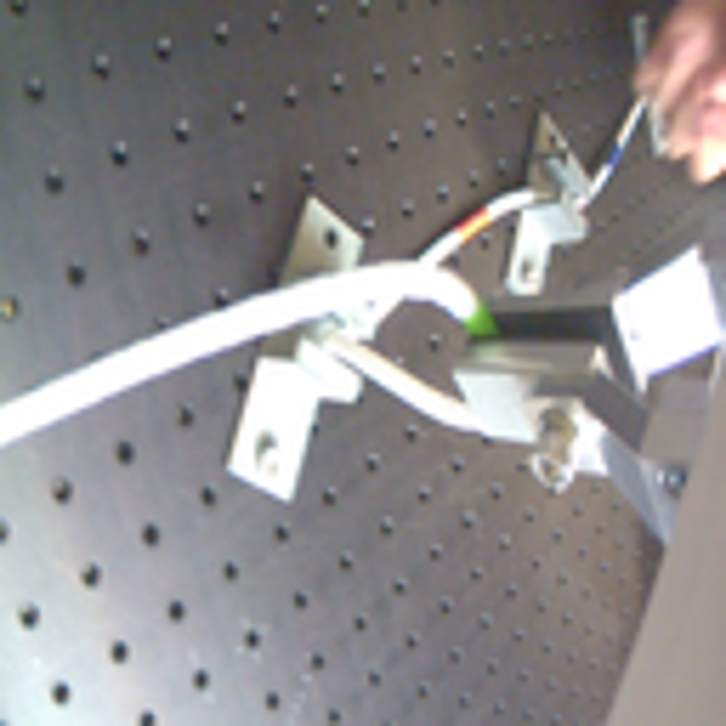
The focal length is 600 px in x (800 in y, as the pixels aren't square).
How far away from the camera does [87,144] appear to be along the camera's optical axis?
183 millimetres

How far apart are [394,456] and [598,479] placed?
7.02 inches

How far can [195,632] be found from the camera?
21.0cm

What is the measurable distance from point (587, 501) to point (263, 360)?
24.1cm

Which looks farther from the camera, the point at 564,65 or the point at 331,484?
the point at 564,65

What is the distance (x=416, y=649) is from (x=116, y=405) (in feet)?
0.545

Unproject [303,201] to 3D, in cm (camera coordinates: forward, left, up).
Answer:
(23.6, 2.2, 5.0)

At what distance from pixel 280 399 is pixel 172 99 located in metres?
0.093

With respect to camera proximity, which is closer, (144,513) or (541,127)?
(144,513)

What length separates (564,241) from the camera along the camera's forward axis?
346 millimetres

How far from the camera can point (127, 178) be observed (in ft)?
0.632

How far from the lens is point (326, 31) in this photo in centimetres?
24.1

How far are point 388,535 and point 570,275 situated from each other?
173 mm

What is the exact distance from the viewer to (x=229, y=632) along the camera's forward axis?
0.218m

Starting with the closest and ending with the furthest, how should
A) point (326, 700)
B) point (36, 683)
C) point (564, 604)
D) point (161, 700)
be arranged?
point (36, 683)
point (161, 700)
point (326, 700)
point (564, 604)

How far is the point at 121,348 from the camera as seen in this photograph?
0.633 ft

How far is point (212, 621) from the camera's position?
214 millimetres

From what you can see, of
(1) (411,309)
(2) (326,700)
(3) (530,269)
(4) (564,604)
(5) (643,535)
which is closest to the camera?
(2) (326,700)

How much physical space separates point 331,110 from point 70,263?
0.117 metres

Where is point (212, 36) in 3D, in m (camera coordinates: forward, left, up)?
(0.210, 0.055, 0.093)

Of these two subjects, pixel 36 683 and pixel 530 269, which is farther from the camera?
pixel 530 269

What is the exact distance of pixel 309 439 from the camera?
240 millimetres

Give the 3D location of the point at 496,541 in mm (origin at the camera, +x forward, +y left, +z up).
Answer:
(311, -73, -70)
